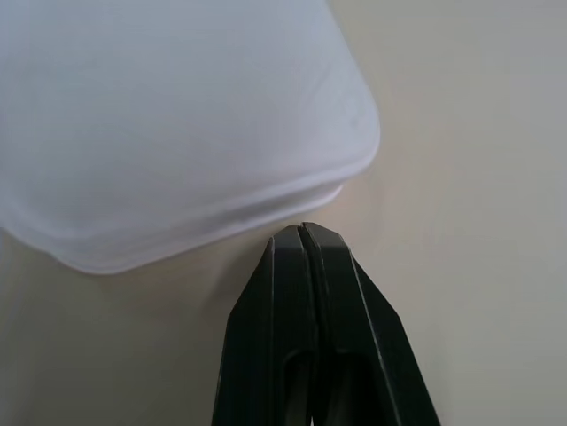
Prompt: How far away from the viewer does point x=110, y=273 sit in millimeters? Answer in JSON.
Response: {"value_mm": 85}

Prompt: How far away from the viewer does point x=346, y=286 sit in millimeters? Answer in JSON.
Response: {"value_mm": 64}

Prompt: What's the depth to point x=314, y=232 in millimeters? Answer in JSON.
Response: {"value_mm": 80}

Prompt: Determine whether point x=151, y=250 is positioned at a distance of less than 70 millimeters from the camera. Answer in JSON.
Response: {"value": false}

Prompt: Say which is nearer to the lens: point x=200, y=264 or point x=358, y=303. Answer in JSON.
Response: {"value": "point x=358, y=303"}

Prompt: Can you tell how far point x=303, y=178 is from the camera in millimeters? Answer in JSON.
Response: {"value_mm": 89}

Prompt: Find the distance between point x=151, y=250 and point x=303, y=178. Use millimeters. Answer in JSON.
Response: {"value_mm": 42}

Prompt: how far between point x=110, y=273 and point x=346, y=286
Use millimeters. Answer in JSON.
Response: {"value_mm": 58}

